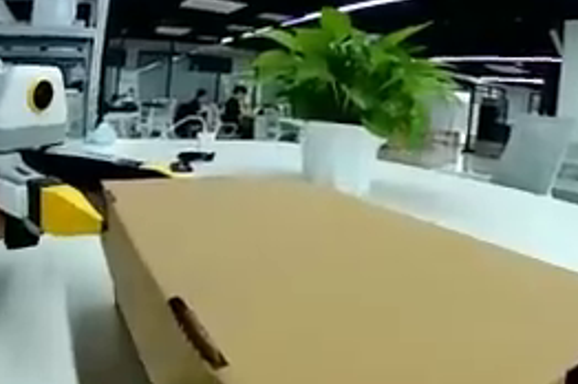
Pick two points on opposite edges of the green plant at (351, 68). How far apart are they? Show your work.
True span ≈ 33.4 cm
Opposite edges: (276, 49), (447, 93)
Span in pixels = √((447 - 276)² + (93 - 49)²) = 177 px
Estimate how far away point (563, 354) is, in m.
0.110
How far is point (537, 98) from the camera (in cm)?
495.1
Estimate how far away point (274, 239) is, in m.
0.191
